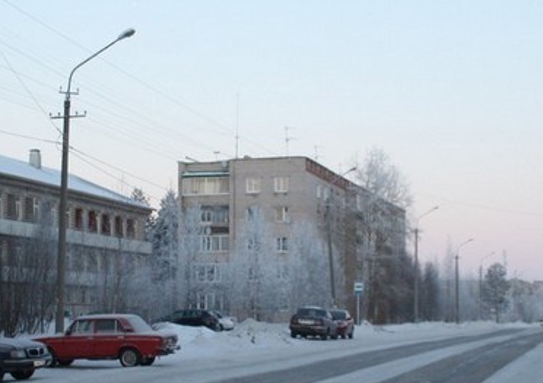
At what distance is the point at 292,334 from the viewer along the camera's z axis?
196 ft

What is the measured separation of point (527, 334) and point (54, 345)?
1950 inches

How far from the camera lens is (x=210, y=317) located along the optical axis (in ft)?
219

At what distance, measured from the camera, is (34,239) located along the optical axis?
162 ft

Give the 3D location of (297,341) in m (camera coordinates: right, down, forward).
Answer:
(1.33, 7.78, 55.08)

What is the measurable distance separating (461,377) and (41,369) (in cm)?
1330

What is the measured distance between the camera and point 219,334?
47.8 metres

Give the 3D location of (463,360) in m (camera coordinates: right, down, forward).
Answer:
(6.34, 5.57, 35.00)

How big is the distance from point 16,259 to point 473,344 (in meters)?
22.0

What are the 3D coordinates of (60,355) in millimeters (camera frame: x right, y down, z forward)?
(-6597, 5137, 33085)

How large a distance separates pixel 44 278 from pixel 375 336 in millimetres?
29630

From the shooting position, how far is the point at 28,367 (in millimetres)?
26699

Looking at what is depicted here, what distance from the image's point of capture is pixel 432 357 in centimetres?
3693

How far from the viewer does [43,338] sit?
3344cm

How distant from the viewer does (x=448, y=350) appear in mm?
43762

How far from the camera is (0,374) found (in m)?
26.3

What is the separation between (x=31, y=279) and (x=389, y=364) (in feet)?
60.3
